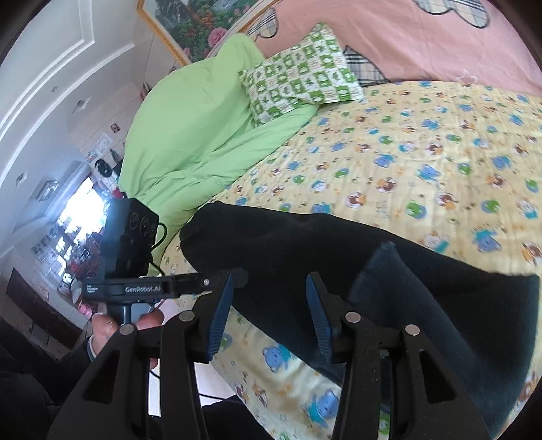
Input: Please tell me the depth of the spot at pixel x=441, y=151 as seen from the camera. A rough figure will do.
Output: 23 centimetres
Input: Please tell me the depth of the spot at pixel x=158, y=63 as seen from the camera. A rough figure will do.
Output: 133 centimetres
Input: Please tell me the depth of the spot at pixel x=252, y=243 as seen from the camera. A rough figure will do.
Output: 28 centimetres
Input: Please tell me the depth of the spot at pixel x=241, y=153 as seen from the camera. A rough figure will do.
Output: 54 centimetres
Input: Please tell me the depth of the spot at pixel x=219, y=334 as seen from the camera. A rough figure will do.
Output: 8 centimetres
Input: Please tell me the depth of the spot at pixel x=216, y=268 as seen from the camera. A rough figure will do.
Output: 29 centimetres
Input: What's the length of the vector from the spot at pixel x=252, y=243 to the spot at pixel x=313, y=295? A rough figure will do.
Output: 18 centimetres
